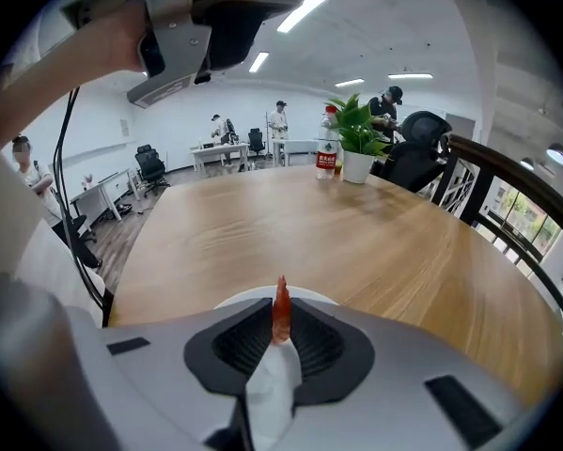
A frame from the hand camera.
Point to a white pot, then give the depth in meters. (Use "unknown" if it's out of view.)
(356, 163), 0.422 m
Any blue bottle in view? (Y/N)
N
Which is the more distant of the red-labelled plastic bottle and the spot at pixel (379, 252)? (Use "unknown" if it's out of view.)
red-labelled plastic bottle
